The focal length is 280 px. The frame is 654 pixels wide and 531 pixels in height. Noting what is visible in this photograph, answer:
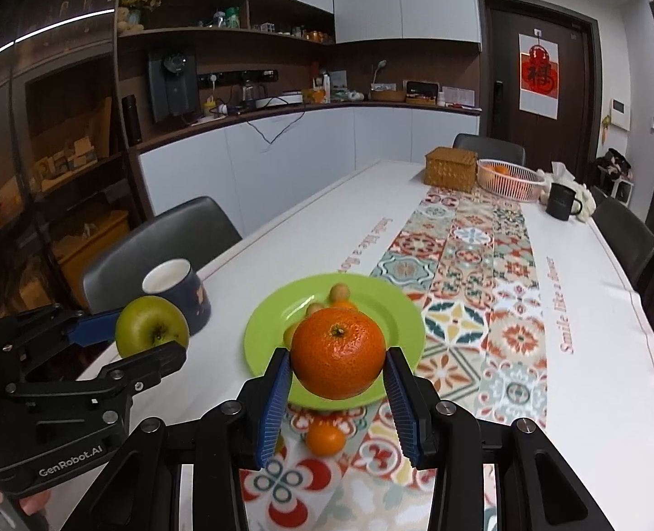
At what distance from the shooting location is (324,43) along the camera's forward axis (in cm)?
160.8

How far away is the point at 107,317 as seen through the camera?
0.14m

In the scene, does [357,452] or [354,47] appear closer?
[357,452]

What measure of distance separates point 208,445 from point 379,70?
2387 mm

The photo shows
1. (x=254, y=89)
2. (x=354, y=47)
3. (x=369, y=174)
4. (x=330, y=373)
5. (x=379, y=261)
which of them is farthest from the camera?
(x=354, y=47)

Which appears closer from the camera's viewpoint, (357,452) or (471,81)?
(357,452)

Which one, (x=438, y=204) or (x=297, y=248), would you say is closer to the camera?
(x=297, y=248)

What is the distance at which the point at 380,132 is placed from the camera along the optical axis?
6.004ft

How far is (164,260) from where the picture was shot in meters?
0.49

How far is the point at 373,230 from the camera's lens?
58.1cm

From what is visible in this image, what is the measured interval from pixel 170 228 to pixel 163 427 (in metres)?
0.54

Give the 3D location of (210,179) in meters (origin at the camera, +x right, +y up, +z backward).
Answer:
(-0.465, 0.347, -1.020)

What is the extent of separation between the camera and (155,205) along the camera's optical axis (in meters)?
0.84

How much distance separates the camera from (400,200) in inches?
28.47

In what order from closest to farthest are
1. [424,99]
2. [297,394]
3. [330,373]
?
[330,373]
[297,394]
[424,99]

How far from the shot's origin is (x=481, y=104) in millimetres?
1559

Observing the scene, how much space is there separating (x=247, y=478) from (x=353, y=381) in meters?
0.20

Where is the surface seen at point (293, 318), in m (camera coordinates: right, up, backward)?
(-0.045, -0.070, -0.372)

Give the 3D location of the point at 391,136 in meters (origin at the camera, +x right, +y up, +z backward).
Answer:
(0.449, 0.918, -1.805)

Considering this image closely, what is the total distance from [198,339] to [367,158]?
6.322 ft

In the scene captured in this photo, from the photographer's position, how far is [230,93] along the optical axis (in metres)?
1.36

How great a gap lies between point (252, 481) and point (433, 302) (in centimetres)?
32.6

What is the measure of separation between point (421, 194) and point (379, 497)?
73.9 centimetres
